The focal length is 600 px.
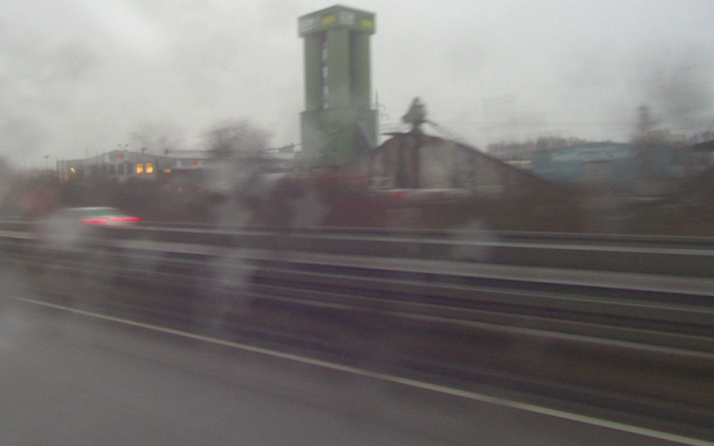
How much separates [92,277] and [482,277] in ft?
23.0

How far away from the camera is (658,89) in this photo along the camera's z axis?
67.4 feet

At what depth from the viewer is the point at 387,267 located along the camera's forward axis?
7.21 metres

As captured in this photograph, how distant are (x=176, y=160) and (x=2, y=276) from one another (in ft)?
99.5

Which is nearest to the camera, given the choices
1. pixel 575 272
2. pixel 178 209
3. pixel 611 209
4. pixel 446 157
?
pixel 575 272

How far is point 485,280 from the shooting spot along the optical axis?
6.78 meters

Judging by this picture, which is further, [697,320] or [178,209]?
[178,209]

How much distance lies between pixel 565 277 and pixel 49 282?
28.2 ft

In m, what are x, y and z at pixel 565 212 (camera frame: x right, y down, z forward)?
(6.72, -0.35, 20.98)

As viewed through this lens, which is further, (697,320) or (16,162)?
(16,162)

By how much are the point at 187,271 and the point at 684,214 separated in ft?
52.3

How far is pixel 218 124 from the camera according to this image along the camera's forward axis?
3605cm

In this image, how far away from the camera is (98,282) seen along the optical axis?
10200 millimetres

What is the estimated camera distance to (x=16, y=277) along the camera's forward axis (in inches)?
429

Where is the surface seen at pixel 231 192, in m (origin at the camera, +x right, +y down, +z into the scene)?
(-7.28, -1.74, 34.23)

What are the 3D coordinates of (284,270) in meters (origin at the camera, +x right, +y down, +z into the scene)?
(-0.92, 0.57, 7.52)

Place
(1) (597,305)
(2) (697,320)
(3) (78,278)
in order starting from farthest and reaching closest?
(3) (78,278) > (1) (597,305) > (2) (697,320)

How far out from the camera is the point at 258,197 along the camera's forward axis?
3343 cm

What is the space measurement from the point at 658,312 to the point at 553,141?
59.8 feet

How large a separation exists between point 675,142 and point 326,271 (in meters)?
18.0

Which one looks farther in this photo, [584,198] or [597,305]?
[584,198]

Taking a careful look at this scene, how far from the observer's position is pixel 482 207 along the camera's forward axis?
71.3ft

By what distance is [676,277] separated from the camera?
550 centimetres
